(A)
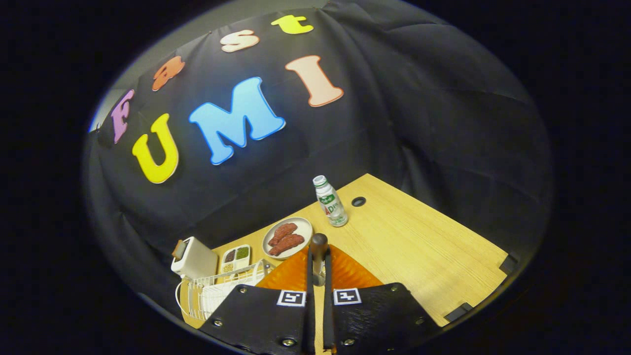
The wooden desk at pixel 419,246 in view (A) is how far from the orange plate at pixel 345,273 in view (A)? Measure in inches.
12.4
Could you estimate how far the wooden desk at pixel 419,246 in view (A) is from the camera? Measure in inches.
11.8
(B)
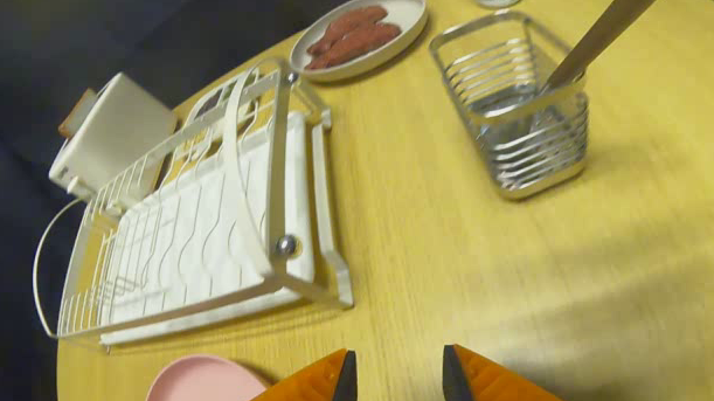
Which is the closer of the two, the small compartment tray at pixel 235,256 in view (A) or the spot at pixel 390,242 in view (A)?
spot at pixel 390,242 in view (A)
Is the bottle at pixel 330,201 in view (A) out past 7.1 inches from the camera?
Yes
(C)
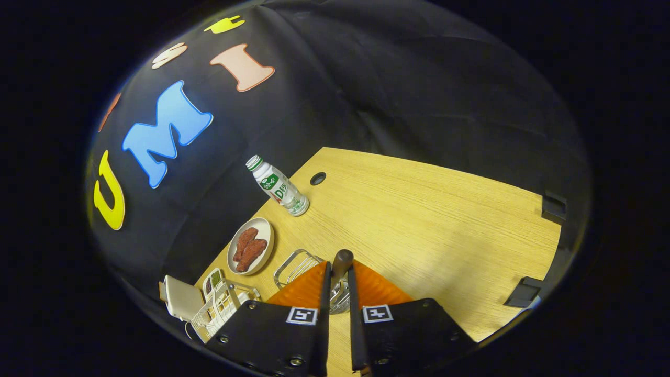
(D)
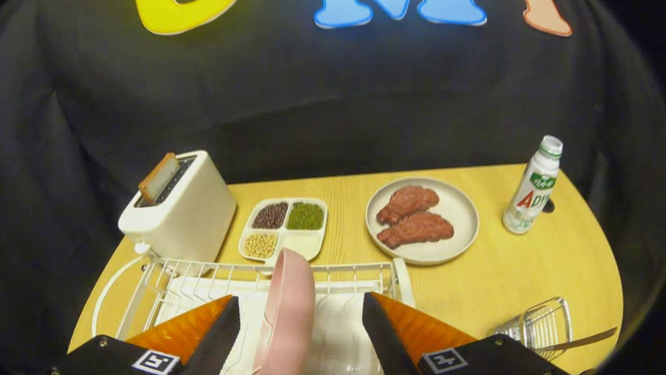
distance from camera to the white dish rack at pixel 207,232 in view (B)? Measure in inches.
16.1
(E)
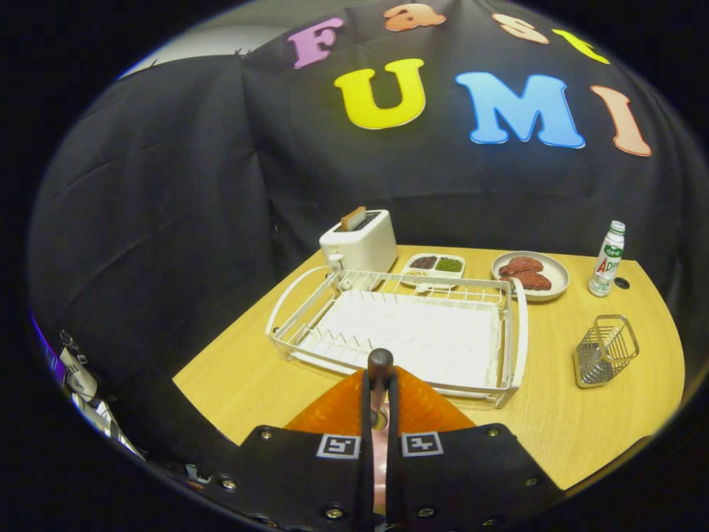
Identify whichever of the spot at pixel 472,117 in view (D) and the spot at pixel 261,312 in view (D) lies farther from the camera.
spot at pixel 472,117 in view (D)
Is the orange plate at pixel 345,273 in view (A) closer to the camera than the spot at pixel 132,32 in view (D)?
Yes
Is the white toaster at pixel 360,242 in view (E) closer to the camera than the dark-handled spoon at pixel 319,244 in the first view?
No
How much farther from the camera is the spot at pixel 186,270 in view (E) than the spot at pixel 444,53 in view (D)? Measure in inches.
12.5
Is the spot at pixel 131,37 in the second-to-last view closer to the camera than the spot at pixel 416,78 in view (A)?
Yes
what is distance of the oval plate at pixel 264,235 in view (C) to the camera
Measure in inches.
16.7
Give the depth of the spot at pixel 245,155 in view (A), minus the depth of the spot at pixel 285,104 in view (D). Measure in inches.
2.9
